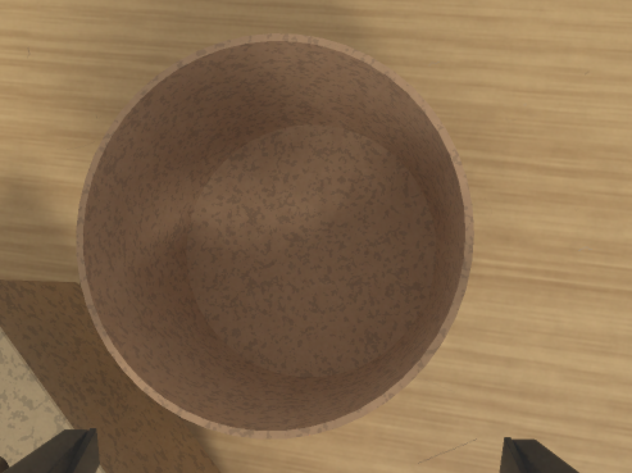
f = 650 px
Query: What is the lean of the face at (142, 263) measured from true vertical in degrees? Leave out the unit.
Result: 5
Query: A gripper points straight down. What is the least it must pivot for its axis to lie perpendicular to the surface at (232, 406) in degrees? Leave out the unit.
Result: 88
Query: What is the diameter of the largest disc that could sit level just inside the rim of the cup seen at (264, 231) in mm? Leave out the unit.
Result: 95
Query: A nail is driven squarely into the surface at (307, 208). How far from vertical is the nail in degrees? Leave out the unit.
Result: 0
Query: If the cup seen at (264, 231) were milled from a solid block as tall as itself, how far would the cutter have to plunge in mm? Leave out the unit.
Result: 62
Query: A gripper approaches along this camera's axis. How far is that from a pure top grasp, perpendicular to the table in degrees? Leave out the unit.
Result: 10
